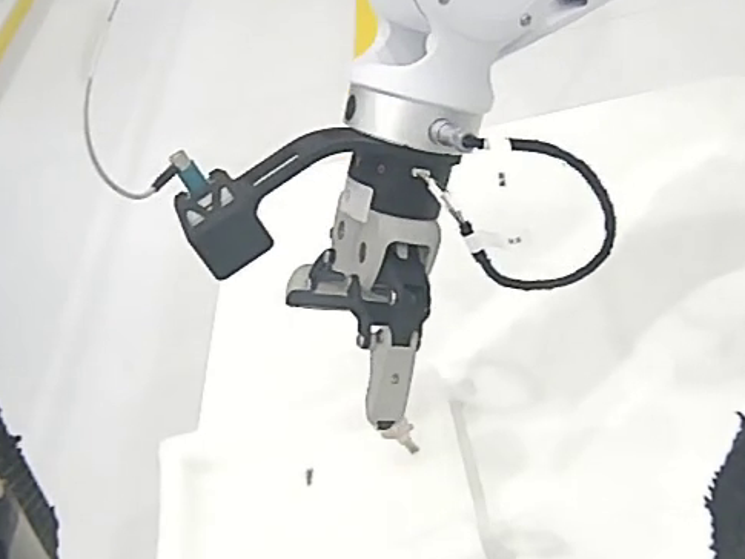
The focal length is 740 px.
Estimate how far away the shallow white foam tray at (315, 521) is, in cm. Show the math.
True size ≈ 25.6 cm
Opposite edges: (158, 543), (473, 473)
Apparent size = √((473 - 158)² + (543 - 473)²) = 323 px
Distance from the camera = focal length × true size / apparent size = 740 × 25.6 / 323 = 58.7 cm
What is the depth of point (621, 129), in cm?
76.1
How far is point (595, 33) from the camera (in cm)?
193.5
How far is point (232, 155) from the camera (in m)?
2.072
